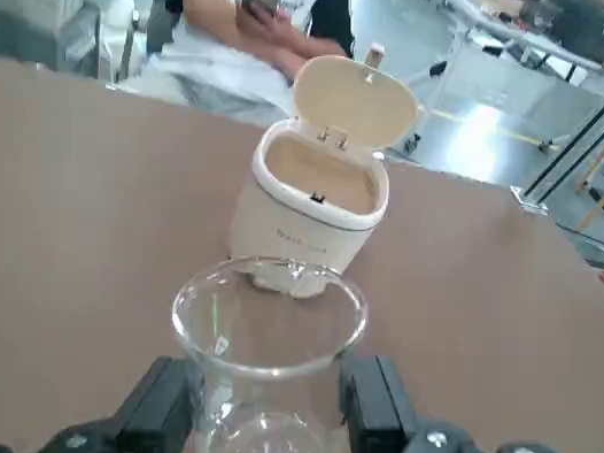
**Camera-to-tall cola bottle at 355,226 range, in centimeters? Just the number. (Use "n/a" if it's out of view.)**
n/a

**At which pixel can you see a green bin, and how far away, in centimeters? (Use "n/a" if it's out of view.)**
n/a

**Pixel 455,99 or pixel 48,58: which one is farther away from the camera?**
pixel 455,99

**depth from camera for the person at 242,78
I need it in centimeters. Just the number. (Use "n/a" if it's out of view.)**
106.9

**What's the as-the-crow-flies distance from pixel 405,63 to pixel 17,352, in centimeters? Just the number.**
374.8

**Where in the image do you see the lidded bin, and how far from the camera (in centimeters)? (Use "n/a" if it's out of view.)**
304,209, 37.0 centimeters

